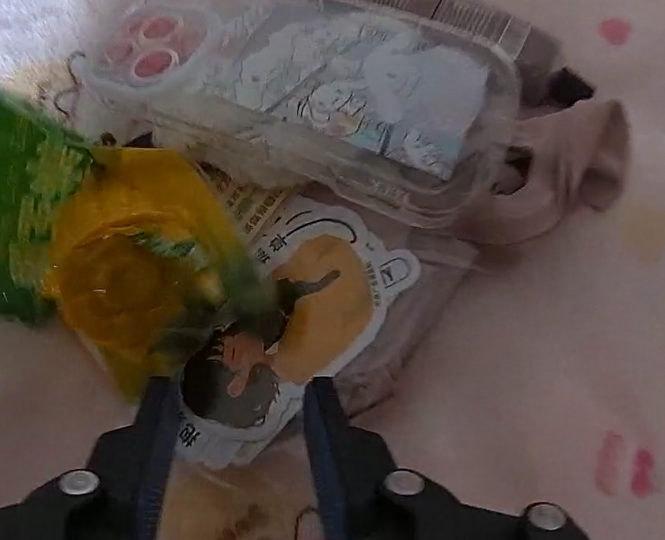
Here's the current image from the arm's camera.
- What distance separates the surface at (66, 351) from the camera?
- Roughly 15.1cm from the viewpoint.
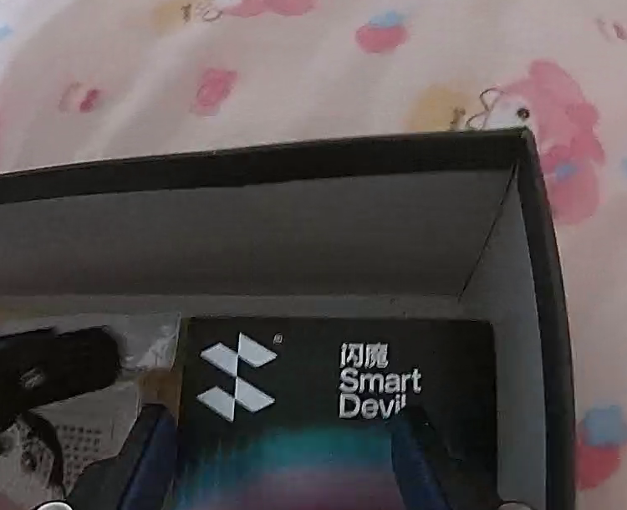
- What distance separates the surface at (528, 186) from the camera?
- Roughly 11.3cm from the viewpoint.
